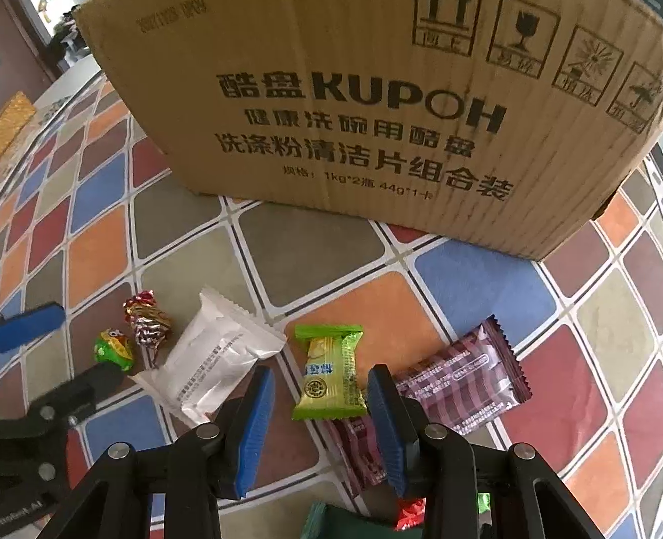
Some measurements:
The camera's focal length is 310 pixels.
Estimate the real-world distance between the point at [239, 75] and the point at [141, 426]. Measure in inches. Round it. 7 inches
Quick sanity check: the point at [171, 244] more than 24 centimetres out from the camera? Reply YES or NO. NO
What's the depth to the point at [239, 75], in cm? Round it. 9 centimetres
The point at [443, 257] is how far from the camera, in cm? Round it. 16 centimetres
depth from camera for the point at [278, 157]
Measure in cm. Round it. 14 centimetres
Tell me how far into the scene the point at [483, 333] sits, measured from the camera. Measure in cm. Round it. 13 centimetres
